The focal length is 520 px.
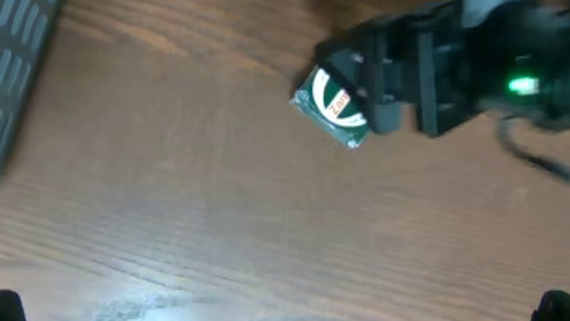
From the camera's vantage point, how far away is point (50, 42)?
408mm

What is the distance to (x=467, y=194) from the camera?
43.6 cm

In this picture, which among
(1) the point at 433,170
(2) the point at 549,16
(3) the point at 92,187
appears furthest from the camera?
(1) the point at 433,170

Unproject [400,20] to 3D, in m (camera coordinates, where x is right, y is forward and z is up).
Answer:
(0.061, 0.278, 0.075)

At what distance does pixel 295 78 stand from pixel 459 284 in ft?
0.704

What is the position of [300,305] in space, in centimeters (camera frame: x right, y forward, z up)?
(1.2, 42.0, -11.4)

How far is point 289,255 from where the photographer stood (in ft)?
1.378

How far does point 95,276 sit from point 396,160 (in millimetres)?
256

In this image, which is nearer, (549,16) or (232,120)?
(549,16)

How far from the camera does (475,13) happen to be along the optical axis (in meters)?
0.262

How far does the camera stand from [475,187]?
0.437 metres

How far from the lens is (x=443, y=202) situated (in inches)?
17.09

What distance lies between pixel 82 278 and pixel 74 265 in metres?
0.012

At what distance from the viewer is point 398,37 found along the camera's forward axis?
27.6 centimetres

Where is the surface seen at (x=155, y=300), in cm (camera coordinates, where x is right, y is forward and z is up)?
(-10.1, 40.9, -10.8)

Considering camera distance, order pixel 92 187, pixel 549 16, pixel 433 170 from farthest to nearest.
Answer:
pixel 433 170
pixel 92 187
pixel 549 16

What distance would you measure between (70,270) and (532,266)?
372mm

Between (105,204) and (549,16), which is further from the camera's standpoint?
(105,204)

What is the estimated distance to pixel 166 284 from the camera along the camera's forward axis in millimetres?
410

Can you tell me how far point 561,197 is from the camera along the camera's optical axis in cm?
44.4

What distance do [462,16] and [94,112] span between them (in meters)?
0.283

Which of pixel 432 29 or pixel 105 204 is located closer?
pixel 432 29
